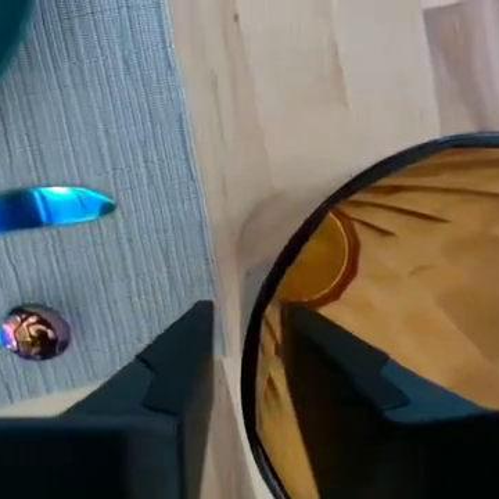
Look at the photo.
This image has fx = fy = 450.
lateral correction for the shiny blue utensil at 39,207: Left
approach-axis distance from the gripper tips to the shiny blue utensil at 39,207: 4.9 in
